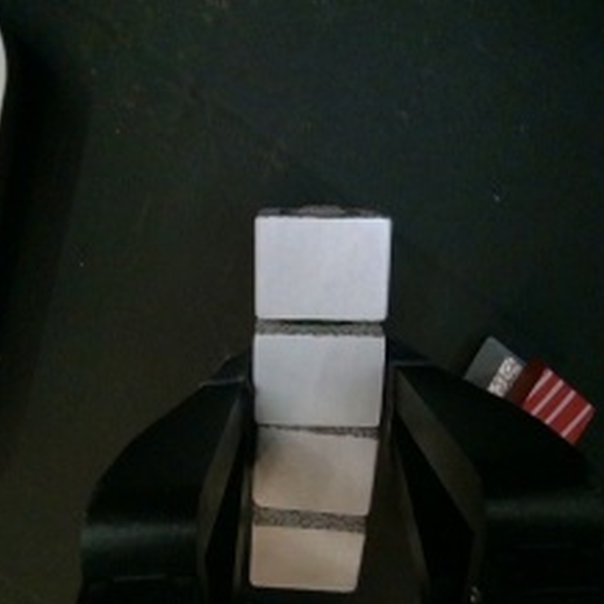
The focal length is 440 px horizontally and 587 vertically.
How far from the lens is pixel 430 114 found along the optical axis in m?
0.186

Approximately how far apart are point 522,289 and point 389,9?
108 mm

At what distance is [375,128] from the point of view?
188mm

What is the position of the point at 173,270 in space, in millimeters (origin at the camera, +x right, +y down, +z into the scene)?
(-60, -11, 201)

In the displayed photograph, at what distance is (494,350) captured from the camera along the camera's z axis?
194 millimetres

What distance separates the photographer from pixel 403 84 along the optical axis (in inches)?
7.26

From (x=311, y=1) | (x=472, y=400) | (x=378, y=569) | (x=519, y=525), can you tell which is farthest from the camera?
(x=378, y=569)

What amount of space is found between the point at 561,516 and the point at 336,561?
2.65 inches

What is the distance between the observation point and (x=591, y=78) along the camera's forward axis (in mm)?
181

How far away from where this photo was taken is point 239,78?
7.34 inches

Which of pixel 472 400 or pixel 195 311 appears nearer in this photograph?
pixel 472 400

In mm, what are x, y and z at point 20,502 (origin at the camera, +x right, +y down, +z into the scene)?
(-150, 80, 225)

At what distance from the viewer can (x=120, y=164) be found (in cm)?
19.4

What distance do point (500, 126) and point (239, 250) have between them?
0.119 meters

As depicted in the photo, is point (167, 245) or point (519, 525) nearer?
point (519, 525)

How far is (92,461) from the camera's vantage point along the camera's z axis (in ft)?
0.719

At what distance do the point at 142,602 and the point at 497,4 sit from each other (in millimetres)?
198
